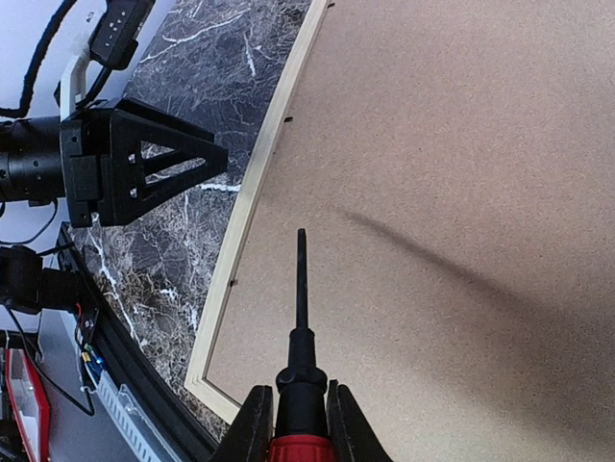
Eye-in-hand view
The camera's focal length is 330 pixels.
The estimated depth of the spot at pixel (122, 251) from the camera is 380 mm.
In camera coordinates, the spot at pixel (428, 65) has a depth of 189 mm.
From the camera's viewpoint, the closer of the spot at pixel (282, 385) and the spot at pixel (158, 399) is the spot at pixel (282, 385).
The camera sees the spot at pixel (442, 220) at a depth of 168 mm.
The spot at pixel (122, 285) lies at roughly 367 mm from the camera.
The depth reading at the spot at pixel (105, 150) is 164 mm.
